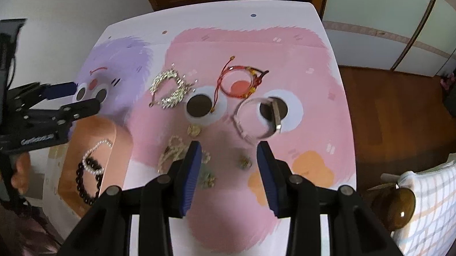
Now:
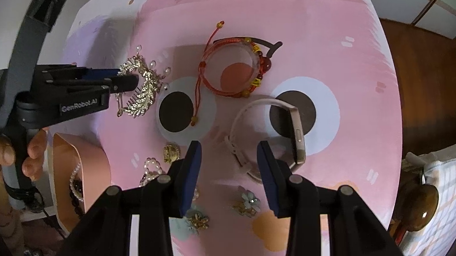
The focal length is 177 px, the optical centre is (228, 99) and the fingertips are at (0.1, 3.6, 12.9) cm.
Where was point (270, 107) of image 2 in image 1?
[260, 104]
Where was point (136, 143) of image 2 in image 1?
[163, 125]
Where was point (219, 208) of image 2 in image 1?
[224, 167]
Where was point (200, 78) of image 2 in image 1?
[218, 87]
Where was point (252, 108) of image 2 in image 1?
[249, 104]
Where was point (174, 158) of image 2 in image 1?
[195, 132]
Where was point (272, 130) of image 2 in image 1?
[261, 116]
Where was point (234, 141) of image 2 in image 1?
[237, 122]
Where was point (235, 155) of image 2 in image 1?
[238, 130]
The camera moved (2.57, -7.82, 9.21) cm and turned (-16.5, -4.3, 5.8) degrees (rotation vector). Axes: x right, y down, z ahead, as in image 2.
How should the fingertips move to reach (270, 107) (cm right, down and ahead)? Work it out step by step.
Match in image 1: (260, 104)
Lens distortion: small
With the camera's turn undone = (260, 104) rotated by (16.5, 4.3, -5.8) degrees = (273, 47)
Shift in y = 47 - 107 = -60 px
Pixels from centre = 47 - 99 = -52 px
Depth = (focal length * move down - pixels from centre * move ahead) / shift = (177 * (-7.82) - (-52) * 9.21) / (-60) = (-1384.14 - (-478.92)) / (-60) = -905.22 / (-60) = 15.1 cm
Right of the camera = (x - centre x) * depth / focal length = (270 - 228) * 15.1 / 177 = 3.6 cm
Down from the camera = (y - centre y) * depth / focal length = (107 - 99) * 15.1 / 177 = 0.7 cm
From the fingertips = (right, down, depth) - fingertips = (3.6, 0.7, 15.1) - (0.1, 3.6, 12.9) = (3.5, -2.9, 2.2) cm
Is that point where the fingertips would close? no
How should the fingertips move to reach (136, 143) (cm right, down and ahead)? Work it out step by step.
Match in image 1: (163, 125)
Lens distortion: significant, but it mostly cancels in the depth
With the camera's turn undone = (163, 125) rotated by (16.5, 4.3, -5.8) degrees = (178, 79)
Shift in y = 79 - 143 = -64 px
Pixels from centre = 79 - 99 = -20 px
Depth = (focal length * move down - pixels from centre * move ahead) / shift = (177 * (-7.82) - (-20) * 9.21) / (-64) = (-1384.14 - (-184.2)) / (-64) = -1199.94 / (-64) = 18.7 cm
Right of the camera ≈ -11.1 cm
Down from the camera ≈ 5.2 cm
From the fingertips = (right, down, depth) - fingertips = (-11.1, 5.2, 18.7) - (0.1, 3.6, 12.9) = (-11.2, 1.6, 5.8) cm
Is that point where the fingertips would close? no
